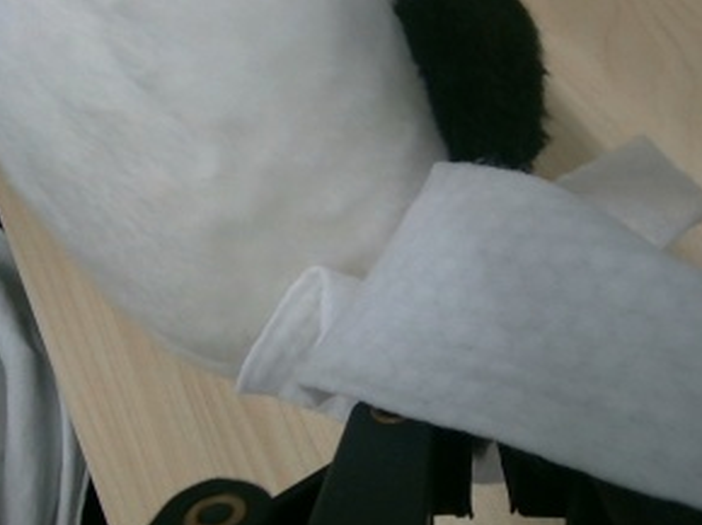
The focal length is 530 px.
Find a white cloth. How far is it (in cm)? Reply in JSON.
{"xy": [524, 330], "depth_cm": 7.3}
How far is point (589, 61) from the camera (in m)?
0.181
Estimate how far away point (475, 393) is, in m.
0.073
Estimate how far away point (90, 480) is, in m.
0.296
